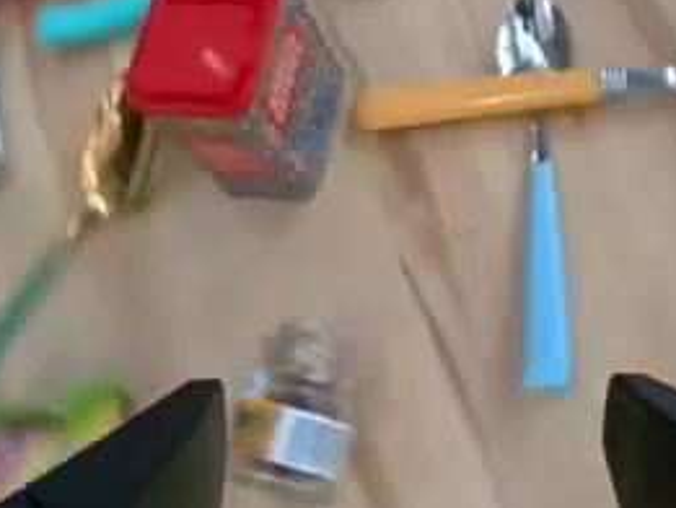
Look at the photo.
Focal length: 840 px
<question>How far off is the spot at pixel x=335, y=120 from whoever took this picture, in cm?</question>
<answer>approx. 35.0 centimetres</answer>
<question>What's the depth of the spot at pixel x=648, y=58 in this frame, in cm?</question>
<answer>approx. 32.2 centimetres</answer>
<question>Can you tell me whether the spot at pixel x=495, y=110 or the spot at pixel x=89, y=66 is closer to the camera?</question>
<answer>the spot at pixel x=495, y=110</answer>
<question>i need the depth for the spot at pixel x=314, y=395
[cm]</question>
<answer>approx. 28.0 centimetres</answer>
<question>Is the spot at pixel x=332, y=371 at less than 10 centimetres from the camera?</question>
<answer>no</answer>
